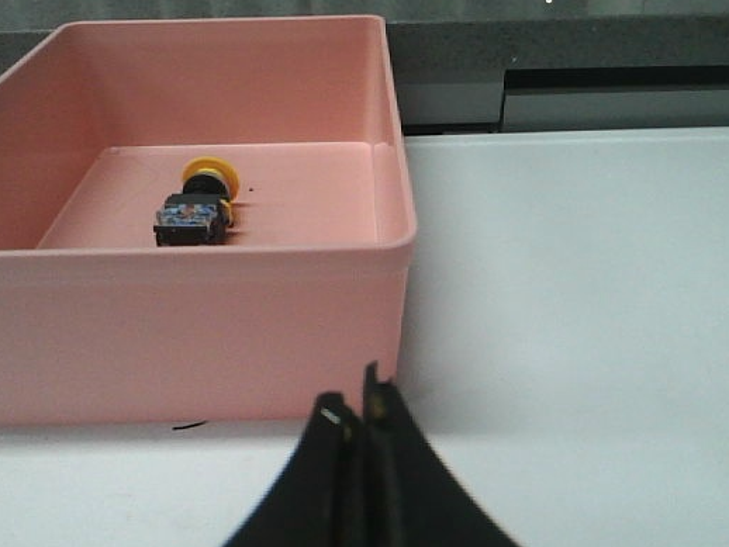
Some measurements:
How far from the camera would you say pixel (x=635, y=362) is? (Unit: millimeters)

355 mm

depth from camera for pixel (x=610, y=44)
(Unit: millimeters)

535 mm

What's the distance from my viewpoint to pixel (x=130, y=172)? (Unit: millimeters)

527 mm

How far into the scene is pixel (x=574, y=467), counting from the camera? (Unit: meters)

0.301 m

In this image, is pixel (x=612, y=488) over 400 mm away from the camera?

No

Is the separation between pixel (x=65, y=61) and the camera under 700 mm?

Yes

